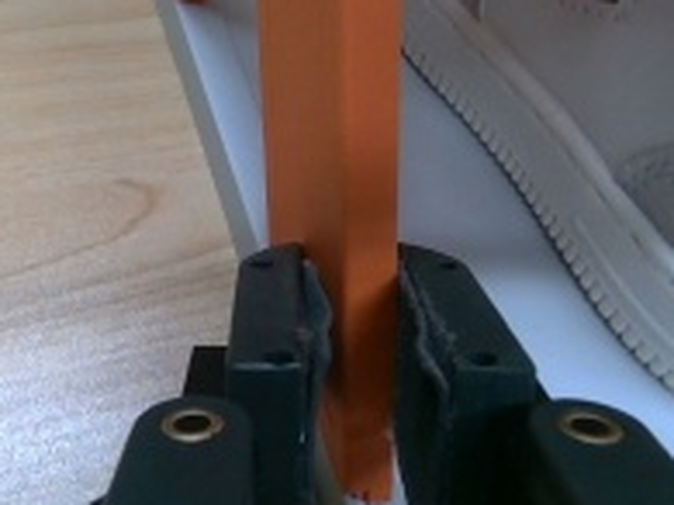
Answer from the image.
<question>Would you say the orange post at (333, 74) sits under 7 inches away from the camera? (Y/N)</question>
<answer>Y</answer>
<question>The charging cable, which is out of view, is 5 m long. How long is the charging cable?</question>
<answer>5 m</answer>
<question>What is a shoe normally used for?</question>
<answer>Wearing on the foot</answer>
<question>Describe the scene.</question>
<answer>Two dark gripper fingers are closed around an upright orange bar. Behind it, a pale shoe with a ridged sole rests on a white surface. A light wood-grain surface is visible on the left.</answer>
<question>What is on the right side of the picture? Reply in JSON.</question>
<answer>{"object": "pale shoe"}</answer>
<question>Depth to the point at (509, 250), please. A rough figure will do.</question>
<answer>That's 5 inches.</answer>
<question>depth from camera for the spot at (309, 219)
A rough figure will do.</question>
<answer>Approximately 3 inches.</answer>
